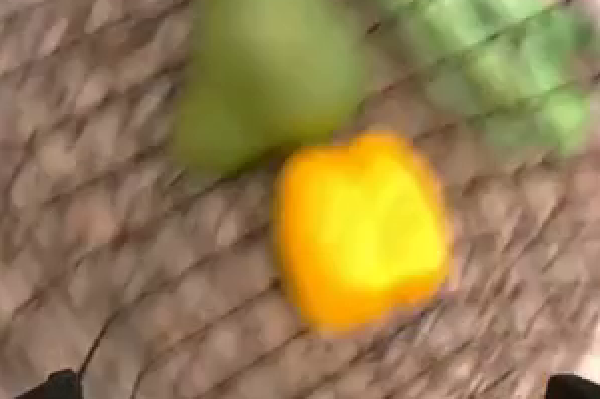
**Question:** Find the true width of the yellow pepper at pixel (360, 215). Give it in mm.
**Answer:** around 71 millimeters

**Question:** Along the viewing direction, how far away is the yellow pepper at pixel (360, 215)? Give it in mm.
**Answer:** around 257 millimeters

